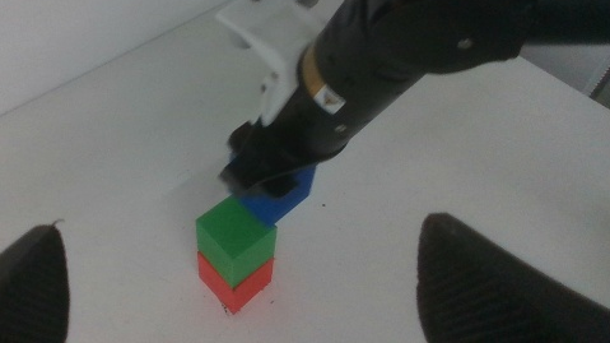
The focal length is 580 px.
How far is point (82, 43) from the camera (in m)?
0.753
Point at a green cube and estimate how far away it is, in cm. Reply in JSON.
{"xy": [237, 240], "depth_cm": 46.9}
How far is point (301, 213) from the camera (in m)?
0.616
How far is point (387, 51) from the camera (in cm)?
25.8
